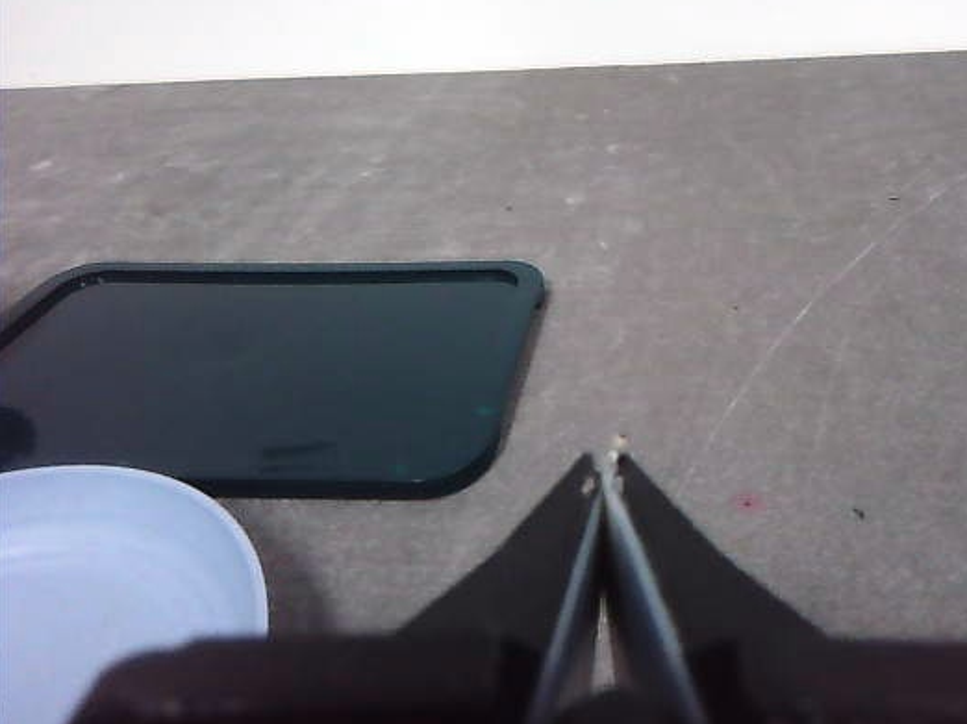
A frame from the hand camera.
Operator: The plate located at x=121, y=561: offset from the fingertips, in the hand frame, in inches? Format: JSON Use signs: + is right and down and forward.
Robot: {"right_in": -6.5, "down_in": 4.3, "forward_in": 5.2}
